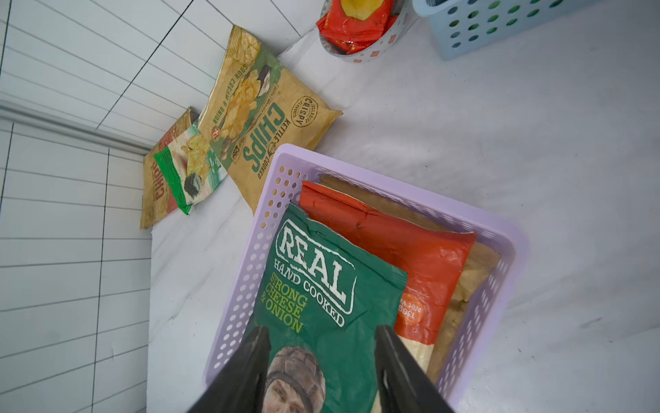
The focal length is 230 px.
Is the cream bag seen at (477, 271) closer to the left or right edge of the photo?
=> right
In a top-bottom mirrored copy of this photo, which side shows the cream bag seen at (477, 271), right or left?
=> right
